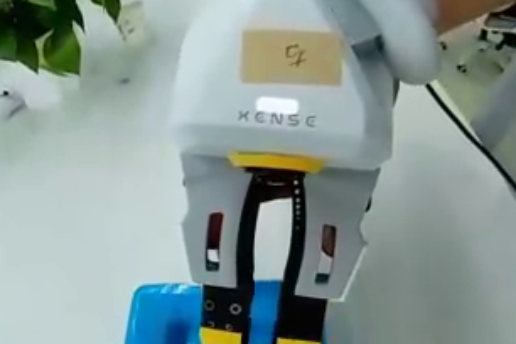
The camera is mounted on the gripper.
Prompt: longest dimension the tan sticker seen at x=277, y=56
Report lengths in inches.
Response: I make the tan sticker seen at x=277, y=56 about 1.0 in.

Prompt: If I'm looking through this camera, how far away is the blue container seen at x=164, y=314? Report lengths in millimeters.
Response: Its depth is about 237 mm.

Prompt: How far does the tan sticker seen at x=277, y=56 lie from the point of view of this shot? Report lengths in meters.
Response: Roughly 0.087 m from the viewpoint.

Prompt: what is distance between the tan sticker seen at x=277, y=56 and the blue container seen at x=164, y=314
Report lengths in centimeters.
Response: ~20.6 cm

